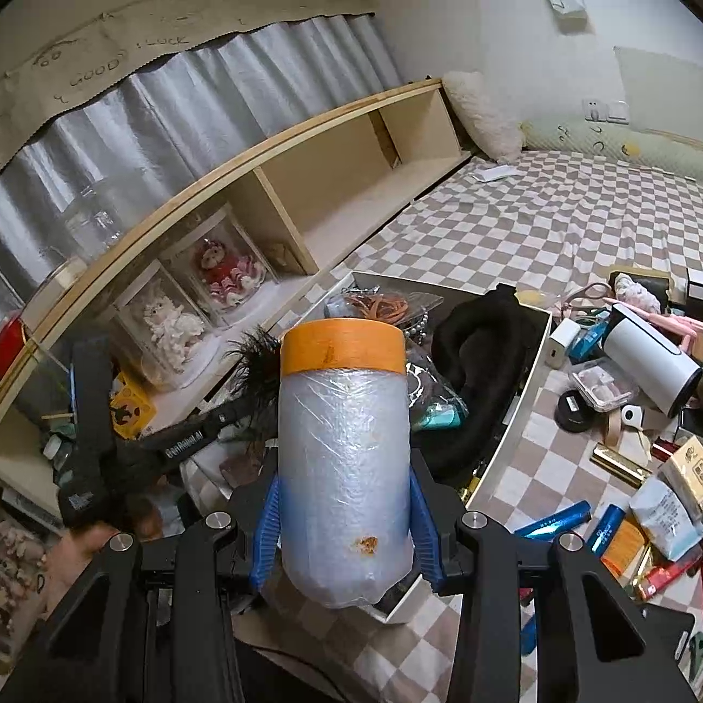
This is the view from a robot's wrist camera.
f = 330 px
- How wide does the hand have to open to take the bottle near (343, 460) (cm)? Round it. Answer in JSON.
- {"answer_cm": 4}
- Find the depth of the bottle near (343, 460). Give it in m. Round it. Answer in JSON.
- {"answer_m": 0.09}
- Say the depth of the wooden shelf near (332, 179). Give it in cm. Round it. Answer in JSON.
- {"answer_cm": 87}
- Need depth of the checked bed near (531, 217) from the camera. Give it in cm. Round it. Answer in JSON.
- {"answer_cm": 57}
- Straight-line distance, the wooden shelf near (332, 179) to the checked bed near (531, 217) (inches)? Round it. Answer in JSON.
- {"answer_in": 23}
